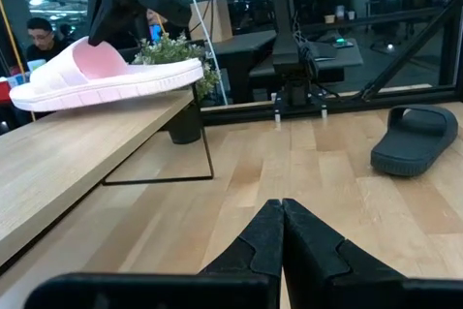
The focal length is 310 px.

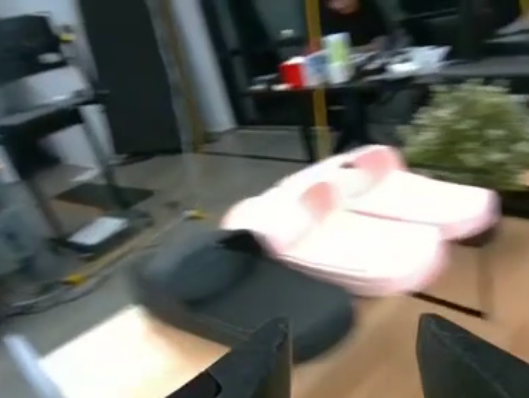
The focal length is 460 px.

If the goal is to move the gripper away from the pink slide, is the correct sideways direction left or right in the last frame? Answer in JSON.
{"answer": "left"}
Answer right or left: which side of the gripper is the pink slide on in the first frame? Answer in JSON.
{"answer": "left"}
